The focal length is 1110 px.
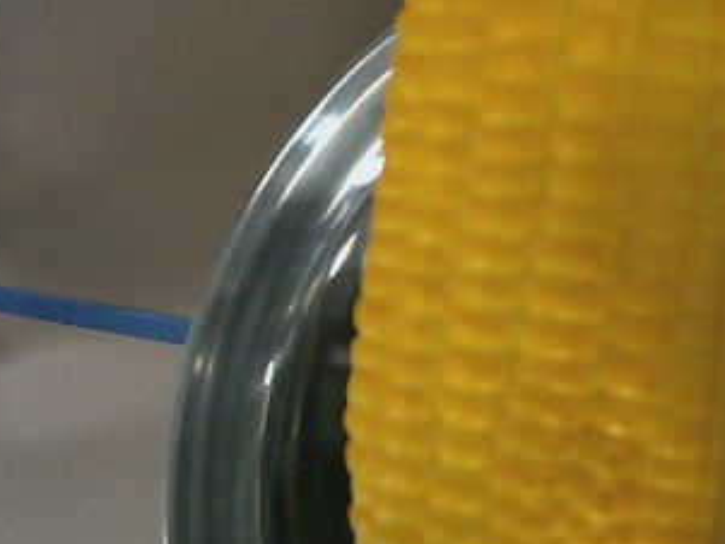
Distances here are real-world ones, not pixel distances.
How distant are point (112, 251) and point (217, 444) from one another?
0.200 metres

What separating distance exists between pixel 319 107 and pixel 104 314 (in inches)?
8.50

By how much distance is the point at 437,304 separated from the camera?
0.117 m

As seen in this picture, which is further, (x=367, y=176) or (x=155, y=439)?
(x=155, y=439)

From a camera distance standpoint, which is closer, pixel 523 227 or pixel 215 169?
pixel 523 227

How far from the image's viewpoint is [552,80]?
0.362 feet

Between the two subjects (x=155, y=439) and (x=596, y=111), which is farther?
(x=155, y=439)

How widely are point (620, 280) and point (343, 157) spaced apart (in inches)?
6.14

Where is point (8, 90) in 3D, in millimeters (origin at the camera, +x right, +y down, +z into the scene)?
(-152, -79, 486)

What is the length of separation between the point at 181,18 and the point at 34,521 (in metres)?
0.207

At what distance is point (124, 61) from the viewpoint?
18.03 inches

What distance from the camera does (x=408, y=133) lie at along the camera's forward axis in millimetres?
120

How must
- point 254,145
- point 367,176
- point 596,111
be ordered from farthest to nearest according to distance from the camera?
point 254,145 → point 367,176 → point 596,111

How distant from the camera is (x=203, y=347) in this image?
0.880 ft

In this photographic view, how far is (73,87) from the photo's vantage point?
1.538 feet

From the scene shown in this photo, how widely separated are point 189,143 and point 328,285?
7.24 inches

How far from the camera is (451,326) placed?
116 mm

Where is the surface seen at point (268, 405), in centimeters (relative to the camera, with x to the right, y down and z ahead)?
(-2.2, 3.2, 27.1)

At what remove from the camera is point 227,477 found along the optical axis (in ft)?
0.879

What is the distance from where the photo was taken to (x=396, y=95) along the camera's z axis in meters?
0.122

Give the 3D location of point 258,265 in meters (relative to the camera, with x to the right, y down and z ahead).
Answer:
(-0.025, -0.002, 0.268)

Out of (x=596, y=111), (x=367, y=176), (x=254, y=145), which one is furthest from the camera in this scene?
(x=254, y=145)
